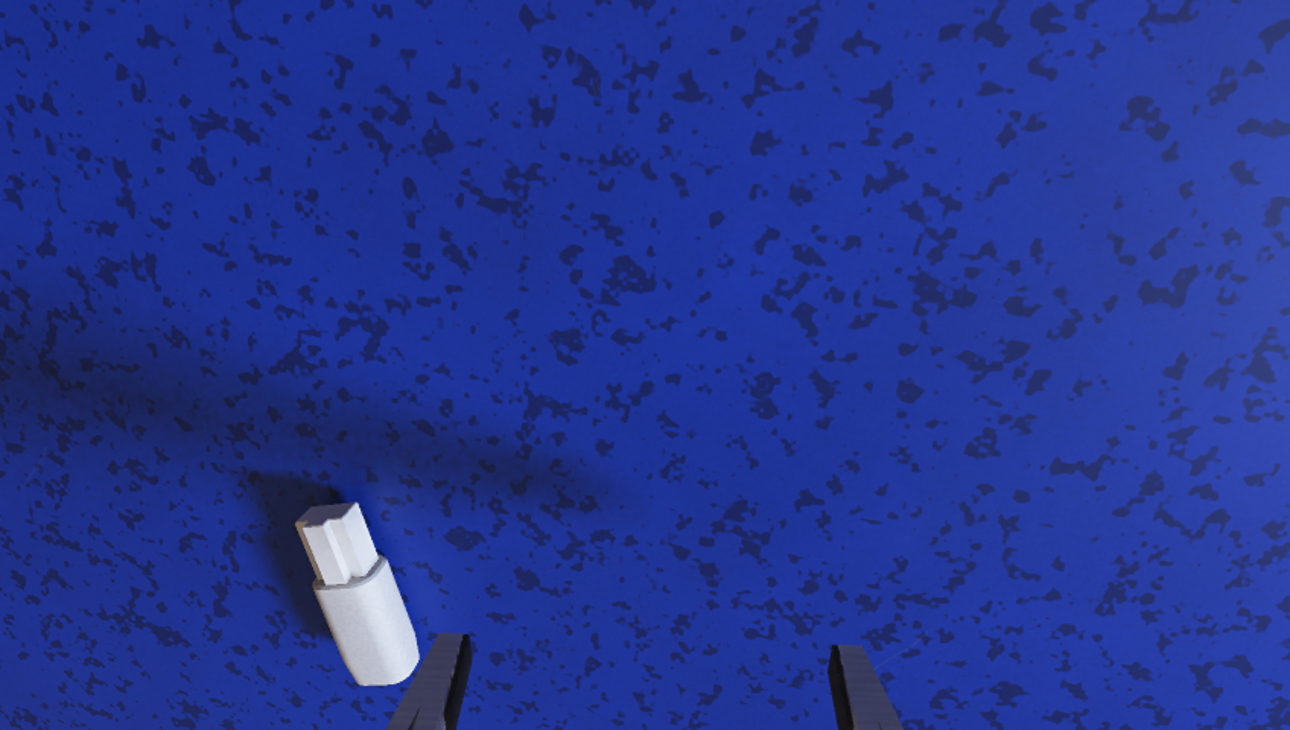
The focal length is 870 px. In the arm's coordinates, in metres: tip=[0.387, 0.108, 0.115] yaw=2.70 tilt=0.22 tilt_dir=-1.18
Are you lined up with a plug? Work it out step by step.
Plug: pixel (358, 595)
Going straight down, the gripper lands at: (679, 539)
Offset right in the image ≈ -0.067 m
Offset up in the image ≈ -0.016 m
Image right, in the arm's axes = (cos(yaw), sin(yaw)) = (cos(2.70), sin(2.70)) = (-0.904, 0.427)
Image up, in the arm's axes = (-sin(yaw), cos(yaw)) = (-0.427, -0.904)
Move = offset right × image right + offset up × image up = -0.067 × (-0.904, 0.427) + (-0.016) × (-0.427, -0.904) = (0.067, -0.014) m
New position = tip + move = (0.387, 0.108) + (0.067, -0.014) = (0.454, 0.094) m
Distance to move = √(0.067² + (-0.014)²) = 0.068 m
Lined up (within 0.02 m)? 0.068 ≥ 0.02, so no
